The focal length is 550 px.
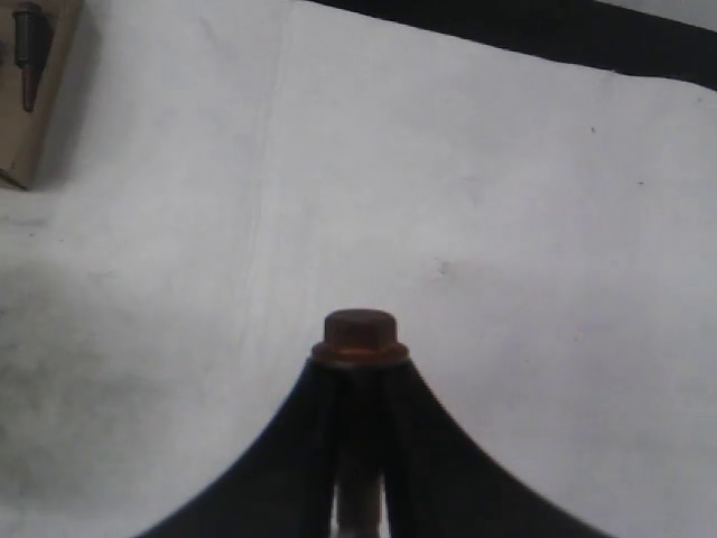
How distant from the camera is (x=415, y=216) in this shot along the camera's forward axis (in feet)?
1.341

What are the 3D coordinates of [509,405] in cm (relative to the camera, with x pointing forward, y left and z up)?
(39.1, -10.6, -11.4)

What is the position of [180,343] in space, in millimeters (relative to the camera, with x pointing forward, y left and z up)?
(364, 118, -66)

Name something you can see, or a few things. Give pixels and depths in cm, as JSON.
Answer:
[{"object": "box", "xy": [22, 124], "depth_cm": 37.1}]

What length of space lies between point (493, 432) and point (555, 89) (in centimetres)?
27.3

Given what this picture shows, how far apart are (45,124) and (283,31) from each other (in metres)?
0.180

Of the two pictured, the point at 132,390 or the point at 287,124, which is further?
the point at 287,124

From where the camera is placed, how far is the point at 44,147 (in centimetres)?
37.4

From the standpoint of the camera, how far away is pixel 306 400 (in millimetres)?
94

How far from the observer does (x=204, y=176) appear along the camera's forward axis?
388 millimetres

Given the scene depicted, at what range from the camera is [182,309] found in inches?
14.49

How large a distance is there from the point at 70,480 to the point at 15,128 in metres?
0.231

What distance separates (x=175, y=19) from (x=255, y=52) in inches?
2.43

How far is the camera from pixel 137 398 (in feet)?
1.157

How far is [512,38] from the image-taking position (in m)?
0.452

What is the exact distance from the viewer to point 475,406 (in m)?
0.387

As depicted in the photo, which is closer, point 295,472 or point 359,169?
point 295,472

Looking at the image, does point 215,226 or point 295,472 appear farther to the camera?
point 215,226
